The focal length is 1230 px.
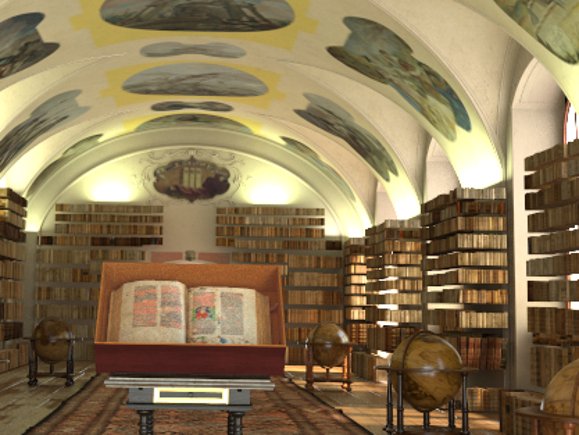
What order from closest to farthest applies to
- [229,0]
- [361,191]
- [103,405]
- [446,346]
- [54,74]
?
[446,346] < [103,405] < [229,0] < [54,74] < [361,191]

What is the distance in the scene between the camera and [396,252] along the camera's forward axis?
107ft

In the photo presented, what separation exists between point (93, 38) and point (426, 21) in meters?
7.64

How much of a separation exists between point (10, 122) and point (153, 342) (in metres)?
21.8

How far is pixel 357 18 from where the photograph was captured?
22.2 meters

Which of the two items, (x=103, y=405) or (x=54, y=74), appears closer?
(x=103, y=405)

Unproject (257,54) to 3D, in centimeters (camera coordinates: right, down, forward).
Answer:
(-72, -368, 2773)

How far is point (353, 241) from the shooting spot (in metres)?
37.4

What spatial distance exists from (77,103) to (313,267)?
10.5 meters

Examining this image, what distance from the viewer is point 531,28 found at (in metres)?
17.5

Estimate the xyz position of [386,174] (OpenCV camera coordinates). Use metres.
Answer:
(2.50, -1.13, 32.29)

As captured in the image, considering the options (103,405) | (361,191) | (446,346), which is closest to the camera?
(446,346)

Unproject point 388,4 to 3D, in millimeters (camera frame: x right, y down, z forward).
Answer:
(1663, -3597, 20861)

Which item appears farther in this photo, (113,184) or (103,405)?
(113,184)

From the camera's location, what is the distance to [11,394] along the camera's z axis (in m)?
23.1

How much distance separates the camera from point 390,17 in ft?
69.7

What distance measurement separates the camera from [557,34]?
1686 cm

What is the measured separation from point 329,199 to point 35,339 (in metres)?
15.9

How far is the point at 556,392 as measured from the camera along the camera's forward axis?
8.86 metres

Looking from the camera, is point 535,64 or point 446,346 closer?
point 446,346

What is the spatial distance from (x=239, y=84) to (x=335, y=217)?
9.08m

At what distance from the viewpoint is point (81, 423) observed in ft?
57.1

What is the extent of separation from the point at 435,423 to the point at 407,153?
11734mm
